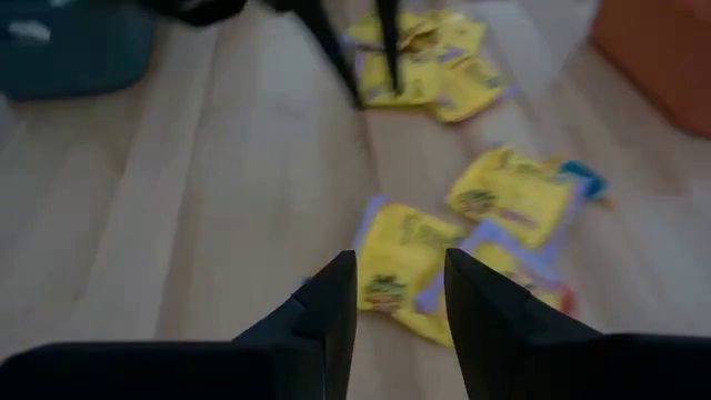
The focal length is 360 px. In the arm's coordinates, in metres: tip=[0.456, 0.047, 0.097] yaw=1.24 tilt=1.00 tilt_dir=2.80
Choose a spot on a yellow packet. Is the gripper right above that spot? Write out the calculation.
Yellow packet: pixel (403, 240)
Spot straight below the gripper: (377, 353)
Error right in the image ~ 0.018 m
Error up in the image ~ 0.062 m
Image right, in the arm's axes = (cos(yaw), sin(yaw)) = (cos(1.24), sin(1.24)) = (0.325, 0.946)
Image up, in the arm's axes = (-sin(yaw), cos(yaw)) = (-0.946, 0.325)
Move = error right * image right + error up * image up = 0.018 * (0.325, 0.946) + 0.062 * (-0.946, 0.325) = (-0.053, 0.037) m
Target = tip + move = (0.456, 0.047) + (-0.053, 0.037) = (0.403, 0.084) m
Length of the move = sqrt((-0.053)**2 + 0.037**2) = 0.065 m
Lined up (within 0.02 m)? 0.065 >= 0.02, so no
